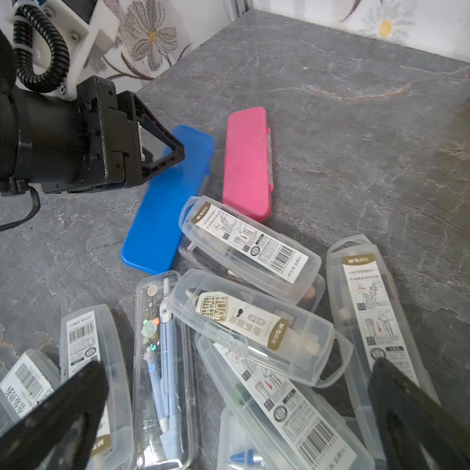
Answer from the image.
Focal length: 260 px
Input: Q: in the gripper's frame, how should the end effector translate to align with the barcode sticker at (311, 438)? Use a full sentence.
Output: Aiming the tool tip at the barcode sticker at (311, 438) without moving forward requires 42 mm right and 70 mm down.
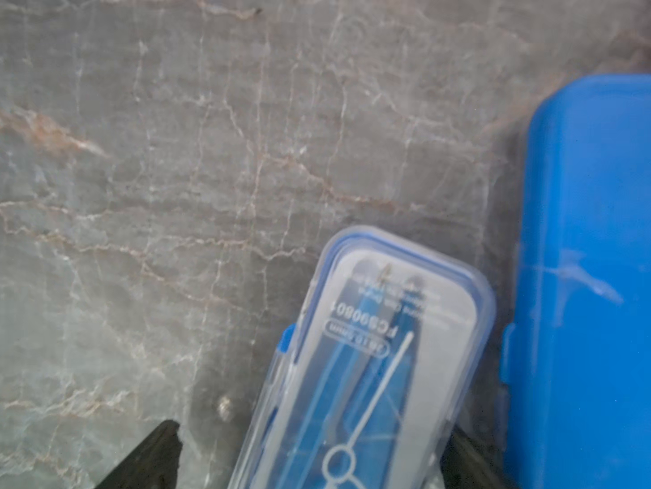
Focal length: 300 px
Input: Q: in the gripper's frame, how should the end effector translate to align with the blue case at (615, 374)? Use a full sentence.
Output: Aiming the tool tip at the blue case at (615, 374) without moving forward requires 77 mm right and 31 mm up.
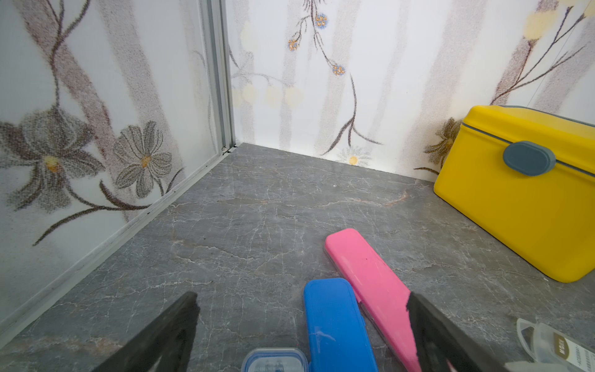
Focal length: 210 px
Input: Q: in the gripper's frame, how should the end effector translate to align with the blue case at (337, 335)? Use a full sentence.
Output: Aiming the tool tip at the blue case at (337, 335) without moving forward requires 29 mm right and 92 mm down.
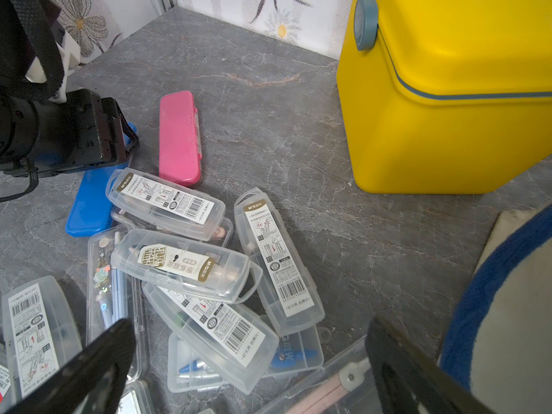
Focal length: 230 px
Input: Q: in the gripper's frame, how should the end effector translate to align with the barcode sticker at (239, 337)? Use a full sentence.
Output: Aiming the tool tip at the barcode sticker at (239, 337) without moving forward requires 5 mm left and 70 mm down.
